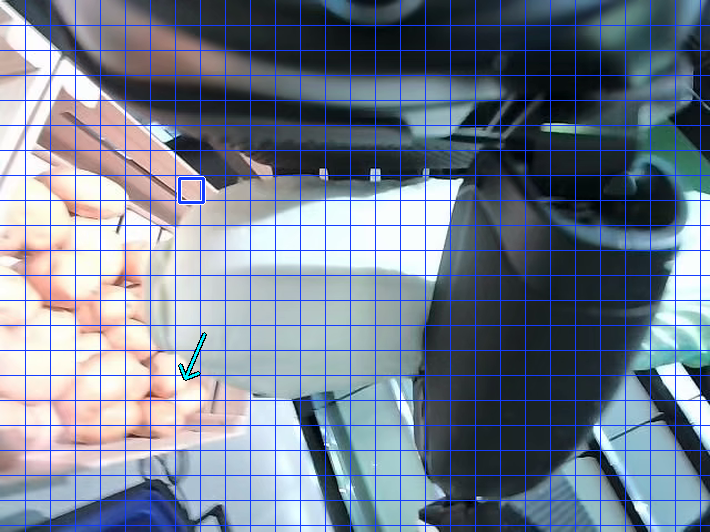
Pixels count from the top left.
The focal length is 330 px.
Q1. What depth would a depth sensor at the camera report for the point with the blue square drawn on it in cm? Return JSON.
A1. {"estimate_cm": 53.9}

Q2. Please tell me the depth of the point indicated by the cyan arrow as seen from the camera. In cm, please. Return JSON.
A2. {"estimate_cm": 55.6}

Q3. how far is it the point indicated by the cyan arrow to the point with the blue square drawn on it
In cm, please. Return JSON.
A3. {"estimate_cm": 30.8}

